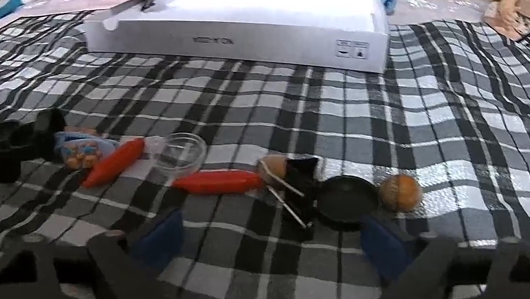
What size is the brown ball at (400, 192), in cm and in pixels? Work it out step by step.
Real size ≈ 1.9 cm
Edge pixels: (400, 174), (400, 212)
Size in the image = 212 - 174 = 38 px
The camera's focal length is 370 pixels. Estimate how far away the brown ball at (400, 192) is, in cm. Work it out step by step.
Distance from the camera = focal length × real size / size in the image = 370 × 1.9 / 38 = 18.5 cm
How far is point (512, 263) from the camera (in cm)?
6.8
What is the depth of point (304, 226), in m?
0.16
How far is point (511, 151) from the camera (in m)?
0.20
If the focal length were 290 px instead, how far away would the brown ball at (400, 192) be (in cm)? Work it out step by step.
Distance from the camera = focal length × real size / size in the image = 290 × 1.9 / 38 = 14.5 cm
